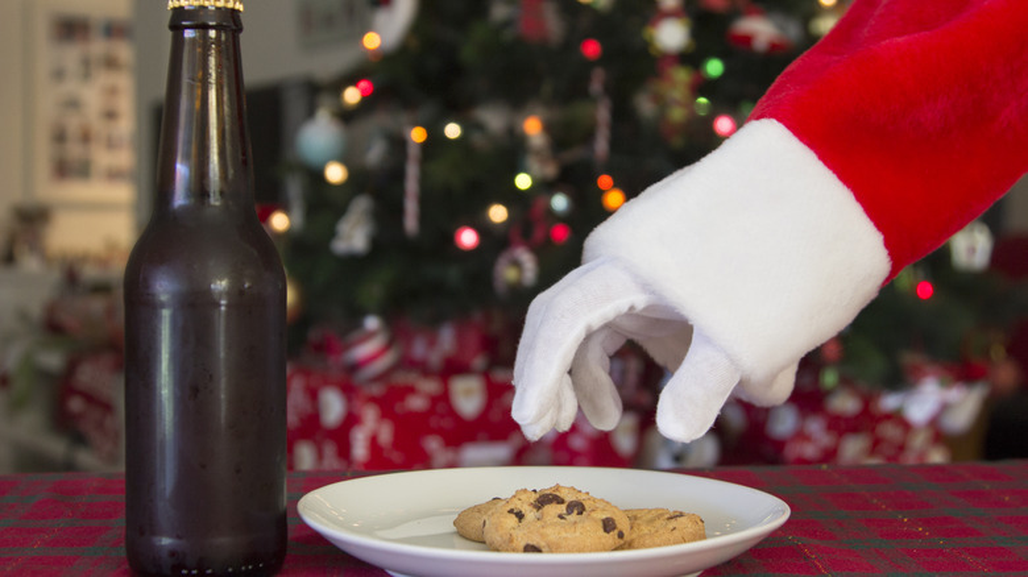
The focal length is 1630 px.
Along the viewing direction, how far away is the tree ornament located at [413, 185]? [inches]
55 in
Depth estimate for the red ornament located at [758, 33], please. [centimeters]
139 cm
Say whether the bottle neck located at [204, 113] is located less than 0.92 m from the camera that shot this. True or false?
true
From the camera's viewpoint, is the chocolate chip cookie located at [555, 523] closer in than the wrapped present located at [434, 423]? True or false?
true
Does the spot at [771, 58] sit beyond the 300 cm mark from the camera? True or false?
false
